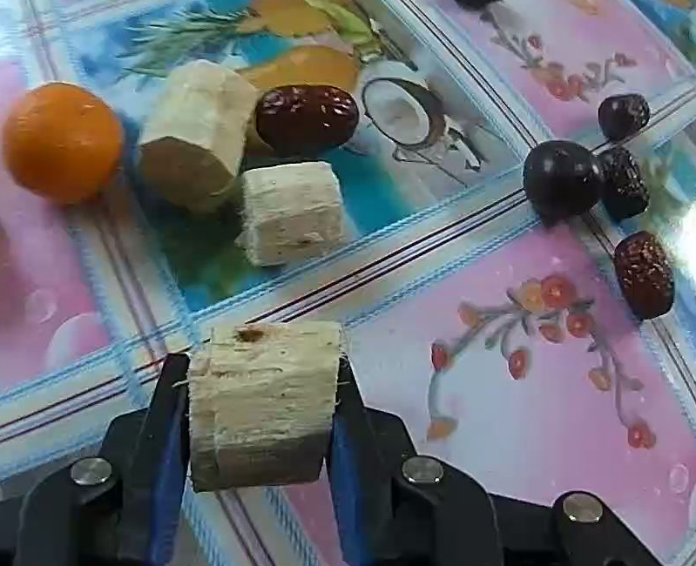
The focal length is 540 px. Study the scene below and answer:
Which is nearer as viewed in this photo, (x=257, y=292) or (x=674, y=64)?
(x=257, y=292)

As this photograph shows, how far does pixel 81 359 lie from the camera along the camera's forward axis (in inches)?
5.08

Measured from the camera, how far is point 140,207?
0.150 meters

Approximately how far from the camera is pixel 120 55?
171mm

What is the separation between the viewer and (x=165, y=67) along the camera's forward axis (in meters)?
0.172

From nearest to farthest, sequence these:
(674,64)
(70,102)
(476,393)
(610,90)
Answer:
1. (70,102)
2. (476,393)
3. (610,90)
4. (674,64)

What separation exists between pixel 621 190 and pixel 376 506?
151mm

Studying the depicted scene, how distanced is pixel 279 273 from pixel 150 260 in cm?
3.7

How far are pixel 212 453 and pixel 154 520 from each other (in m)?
0.025

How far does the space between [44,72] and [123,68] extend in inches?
1.20

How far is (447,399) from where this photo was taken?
147mm

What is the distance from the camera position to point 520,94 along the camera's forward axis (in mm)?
202

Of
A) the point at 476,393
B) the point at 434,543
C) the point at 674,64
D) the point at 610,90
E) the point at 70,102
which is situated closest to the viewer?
the point at 434,543

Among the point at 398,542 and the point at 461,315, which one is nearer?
the point at 398,542

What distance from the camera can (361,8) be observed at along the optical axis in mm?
205

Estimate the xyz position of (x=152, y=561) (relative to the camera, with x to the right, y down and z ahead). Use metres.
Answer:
(-0.026, 0.042, 0.067)

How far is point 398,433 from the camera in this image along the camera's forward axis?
0.321ft

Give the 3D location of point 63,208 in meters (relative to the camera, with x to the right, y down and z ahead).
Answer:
(-0.085, -0.021, 0.144)

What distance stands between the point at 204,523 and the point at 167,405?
0.044 metres

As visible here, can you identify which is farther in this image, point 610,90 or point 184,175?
point 610,90

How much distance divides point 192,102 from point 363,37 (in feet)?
0.301

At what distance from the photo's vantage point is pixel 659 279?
0.161m

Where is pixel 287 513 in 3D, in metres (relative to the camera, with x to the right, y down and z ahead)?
(-0.013, 0.058, 0.126)
